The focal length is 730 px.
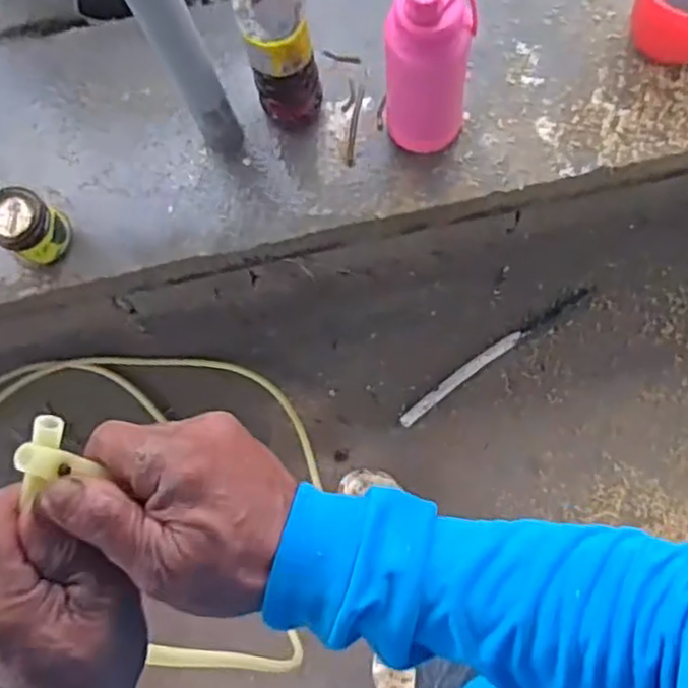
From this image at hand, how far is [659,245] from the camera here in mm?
1367

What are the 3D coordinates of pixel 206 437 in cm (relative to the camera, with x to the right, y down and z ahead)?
(-5.8, 4.0, 31.6)

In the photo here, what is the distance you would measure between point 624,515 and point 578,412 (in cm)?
20.1

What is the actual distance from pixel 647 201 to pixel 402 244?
1.568 feet

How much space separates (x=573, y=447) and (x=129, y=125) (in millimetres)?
907

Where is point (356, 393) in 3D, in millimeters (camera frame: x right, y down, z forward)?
(24, 93, 1372)

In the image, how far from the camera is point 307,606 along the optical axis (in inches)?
12.28

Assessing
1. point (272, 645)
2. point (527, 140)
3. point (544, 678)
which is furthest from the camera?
point (272, 645)

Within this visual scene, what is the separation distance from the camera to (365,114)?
3.129 ft

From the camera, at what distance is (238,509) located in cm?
30.6

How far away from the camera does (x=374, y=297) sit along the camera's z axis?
4.500ft

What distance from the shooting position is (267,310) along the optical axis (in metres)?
1.384

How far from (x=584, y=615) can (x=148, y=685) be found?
3.750 ft

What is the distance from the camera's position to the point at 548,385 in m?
1.335

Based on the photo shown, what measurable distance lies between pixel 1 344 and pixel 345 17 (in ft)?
2.925

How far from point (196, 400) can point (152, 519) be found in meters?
1.138

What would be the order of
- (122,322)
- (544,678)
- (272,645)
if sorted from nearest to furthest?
(544,678)
(272,645)
(122,322)

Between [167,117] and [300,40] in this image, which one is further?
[167,117]

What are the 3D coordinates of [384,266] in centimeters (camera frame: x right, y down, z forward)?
(7.7, -14.4, 136.8)

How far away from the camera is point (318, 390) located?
1.376 meters

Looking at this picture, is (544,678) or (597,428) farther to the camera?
(597,428)

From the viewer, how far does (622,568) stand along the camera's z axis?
0.308 metres

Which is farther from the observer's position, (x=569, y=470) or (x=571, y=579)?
(x=569, y=470)
